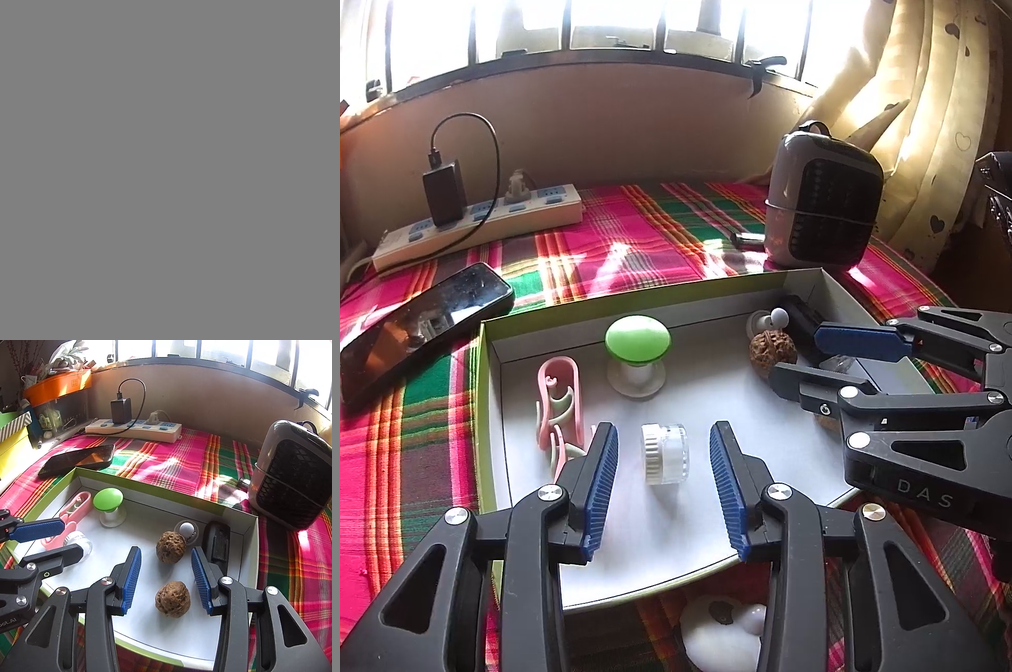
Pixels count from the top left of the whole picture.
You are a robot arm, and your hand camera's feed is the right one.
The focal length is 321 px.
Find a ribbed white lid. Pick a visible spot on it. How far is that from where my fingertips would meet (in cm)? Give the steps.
Where the fingertips would meet: pixel (661, 433), depth ~ 13.1 cm
Ribbed white lid: pixel (666, 454), depth ~ 12.5 cm
Forward = object depth - fingertip depth = 12.5 - 13.1 = -0.6 cm
Right of the fingertips ~ 0.2 cm
Down from the fingertips ~ 0.8 cm
Distance = sqrt(forward**2 + right**2 + down**2) = sqrt((-0.6)**2 + 0.2**2 + 0.8**2) = 1.0 cm
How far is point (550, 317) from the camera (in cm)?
17.2
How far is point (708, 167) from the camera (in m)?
0.475
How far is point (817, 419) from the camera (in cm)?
17.0
